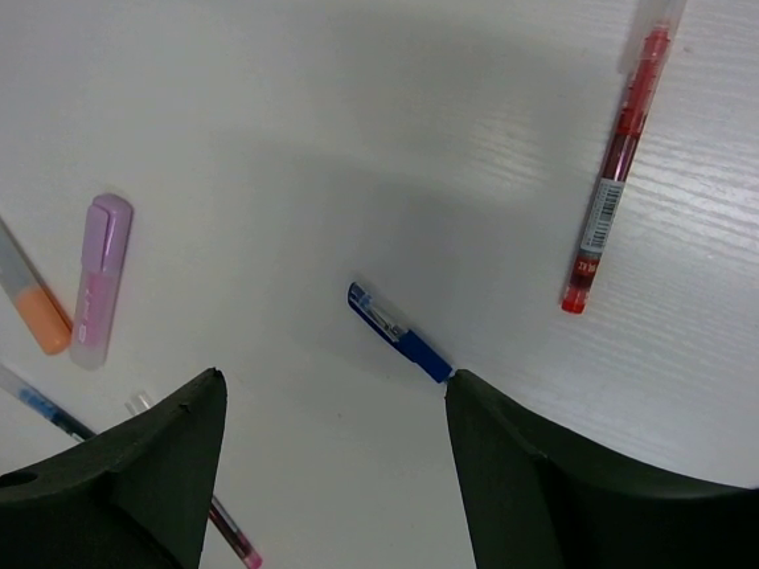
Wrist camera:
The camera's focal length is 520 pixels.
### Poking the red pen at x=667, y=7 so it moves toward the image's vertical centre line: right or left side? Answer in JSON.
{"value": "right"}

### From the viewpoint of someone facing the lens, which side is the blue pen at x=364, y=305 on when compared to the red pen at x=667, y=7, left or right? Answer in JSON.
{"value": "right"}

